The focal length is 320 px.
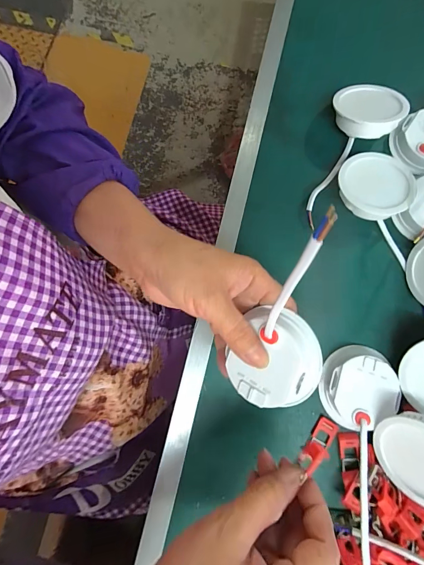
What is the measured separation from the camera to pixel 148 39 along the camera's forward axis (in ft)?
4.05

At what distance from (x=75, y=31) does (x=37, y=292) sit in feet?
4.95

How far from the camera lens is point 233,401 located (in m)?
0.31

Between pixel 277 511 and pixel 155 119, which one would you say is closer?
pixel 277 511

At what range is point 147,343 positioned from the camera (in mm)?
354

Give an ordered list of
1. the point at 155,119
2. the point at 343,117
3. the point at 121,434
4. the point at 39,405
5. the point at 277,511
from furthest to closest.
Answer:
the point at 155,119 → the point at 121,434 → the point at 343,117 → the point at 39,405 → the point at 277,511

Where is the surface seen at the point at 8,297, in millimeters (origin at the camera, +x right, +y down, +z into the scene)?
(-118, 6, 204)

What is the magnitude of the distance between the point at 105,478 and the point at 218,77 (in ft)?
4.27

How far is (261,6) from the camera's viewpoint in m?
1.13

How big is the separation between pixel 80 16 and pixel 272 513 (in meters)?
1.69

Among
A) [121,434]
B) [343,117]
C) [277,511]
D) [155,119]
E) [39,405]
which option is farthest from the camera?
[155,119]

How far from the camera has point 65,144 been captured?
0.855 ft

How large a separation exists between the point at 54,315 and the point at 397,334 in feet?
0.96

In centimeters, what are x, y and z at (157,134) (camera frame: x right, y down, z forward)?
(-19.7, -56.2, 117.6)

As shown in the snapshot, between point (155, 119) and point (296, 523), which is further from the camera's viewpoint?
point (155, 119)

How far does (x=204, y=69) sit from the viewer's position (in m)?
1.19

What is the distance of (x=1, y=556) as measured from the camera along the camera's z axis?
0.44 metres

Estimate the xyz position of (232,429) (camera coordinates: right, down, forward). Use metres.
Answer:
(0.022, 0.130, 0.311)

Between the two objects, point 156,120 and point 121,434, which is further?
point 156,120

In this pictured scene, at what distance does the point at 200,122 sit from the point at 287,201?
3.325ft

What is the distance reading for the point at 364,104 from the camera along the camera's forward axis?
300mm

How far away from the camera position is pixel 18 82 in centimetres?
25.4

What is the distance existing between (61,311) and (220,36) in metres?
1.42
